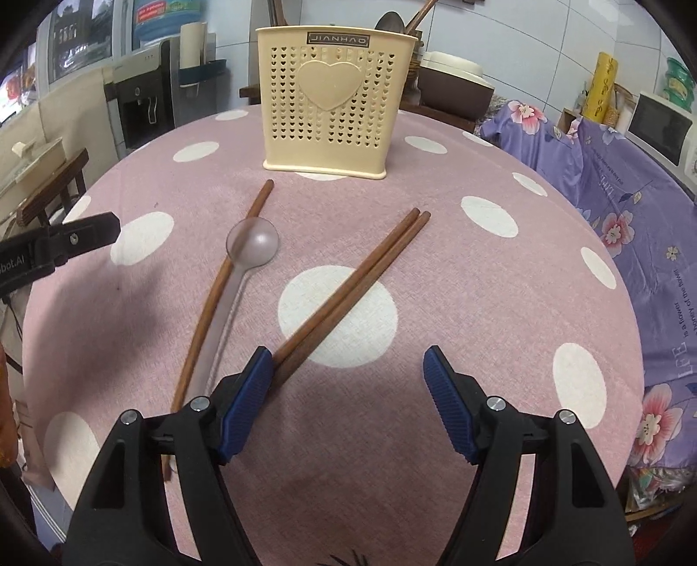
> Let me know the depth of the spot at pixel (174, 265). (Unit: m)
About 0.163 m
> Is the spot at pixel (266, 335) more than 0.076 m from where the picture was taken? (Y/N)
Y
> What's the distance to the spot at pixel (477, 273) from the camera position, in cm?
About 18.8 cm
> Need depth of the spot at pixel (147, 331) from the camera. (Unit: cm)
About 12.7 cm
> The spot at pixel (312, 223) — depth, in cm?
About 20.6 cm
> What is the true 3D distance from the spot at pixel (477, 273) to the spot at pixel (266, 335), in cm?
About 15.5 cm
